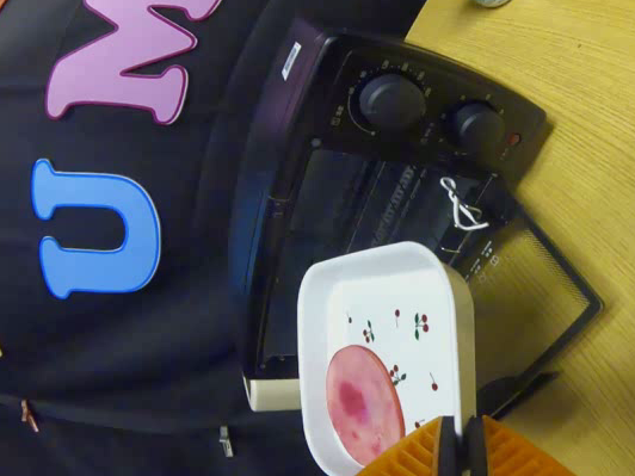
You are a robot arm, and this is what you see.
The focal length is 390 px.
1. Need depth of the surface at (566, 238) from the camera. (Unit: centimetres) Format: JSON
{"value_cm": 24.1}
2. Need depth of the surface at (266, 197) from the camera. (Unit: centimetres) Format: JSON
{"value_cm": 25.6}
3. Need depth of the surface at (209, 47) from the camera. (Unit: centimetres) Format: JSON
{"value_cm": 60.6}
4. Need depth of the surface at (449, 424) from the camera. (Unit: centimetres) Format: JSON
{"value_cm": 12.4}
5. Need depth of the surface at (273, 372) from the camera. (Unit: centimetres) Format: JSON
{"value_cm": 36.3}
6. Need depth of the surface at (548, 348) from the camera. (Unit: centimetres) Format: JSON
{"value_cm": 24.3}
